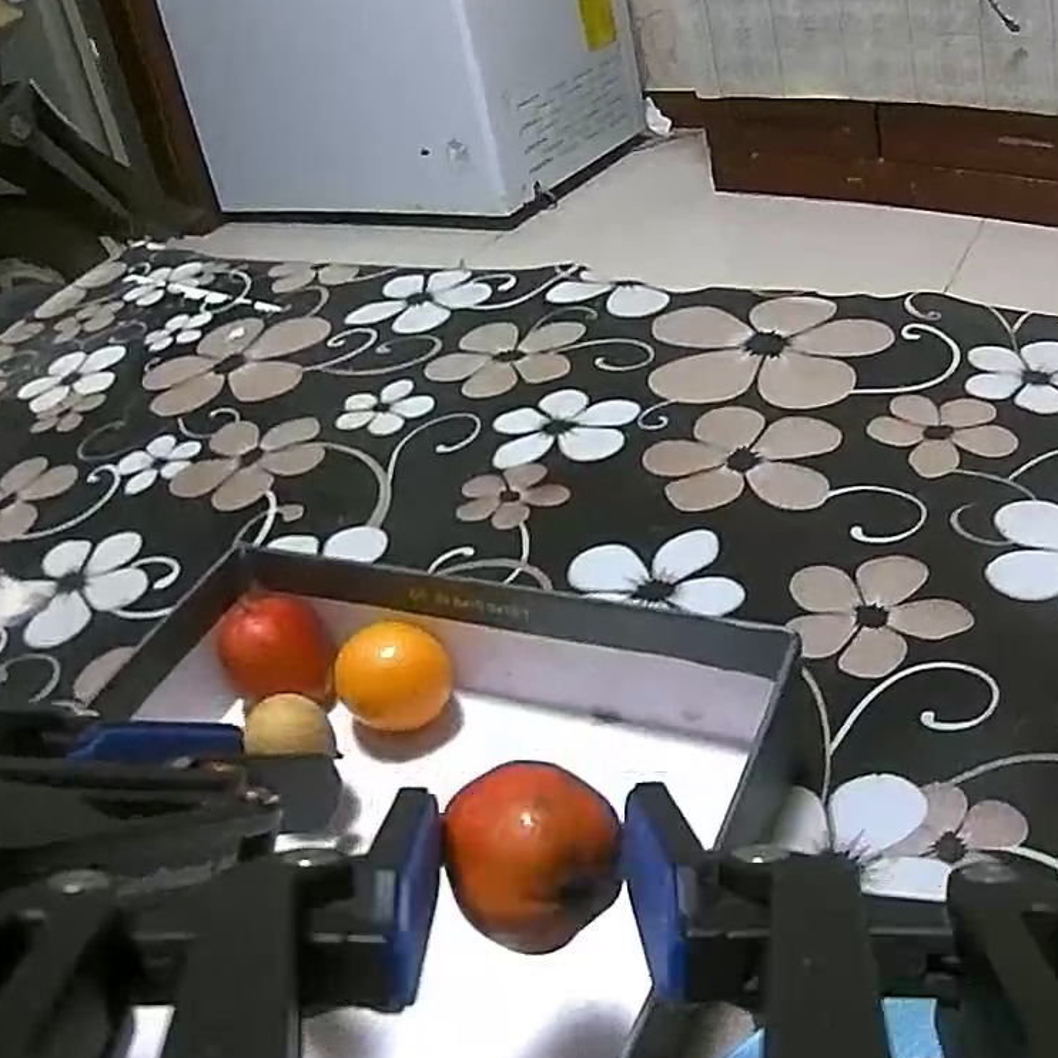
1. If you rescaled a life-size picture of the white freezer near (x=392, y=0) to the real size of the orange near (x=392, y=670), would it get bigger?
no
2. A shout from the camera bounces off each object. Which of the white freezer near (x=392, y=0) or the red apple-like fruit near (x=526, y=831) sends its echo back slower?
the white freezer
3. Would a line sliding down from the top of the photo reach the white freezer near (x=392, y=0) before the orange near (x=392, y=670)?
yes
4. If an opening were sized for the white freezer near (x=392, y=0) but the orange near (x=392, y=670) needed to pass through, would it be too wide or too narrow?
too wide
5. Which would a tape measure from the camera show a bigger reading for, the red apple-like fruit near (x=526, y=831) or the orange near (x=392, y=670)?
the orange
